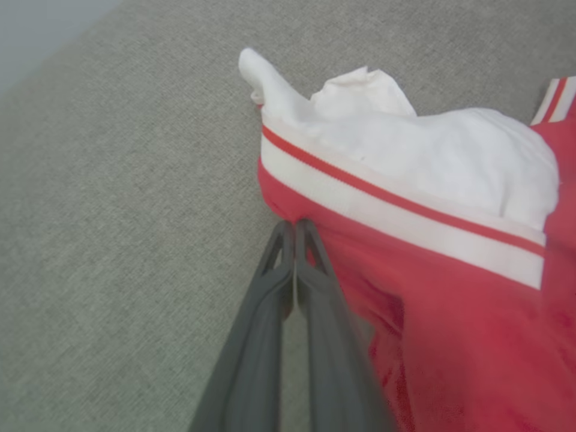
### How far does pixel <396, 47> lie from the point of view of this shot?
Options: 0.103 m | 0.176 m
0.176 m

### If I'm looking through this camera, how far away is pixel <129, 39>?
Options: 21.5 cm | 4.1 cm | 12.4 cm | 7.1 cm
21.5 cm

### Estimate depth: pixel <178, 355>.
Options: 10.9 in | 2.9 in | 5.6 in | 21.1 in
5.6 in

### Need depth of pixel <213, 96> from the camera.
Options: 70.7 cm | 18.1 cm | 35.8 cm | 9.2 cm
18.1 cm

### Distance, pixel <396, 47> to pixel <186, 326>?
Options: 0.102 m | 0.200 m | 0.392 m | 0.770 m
0.200 m

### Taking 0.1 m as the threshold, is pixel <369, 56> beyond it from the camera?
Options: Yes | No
Yes

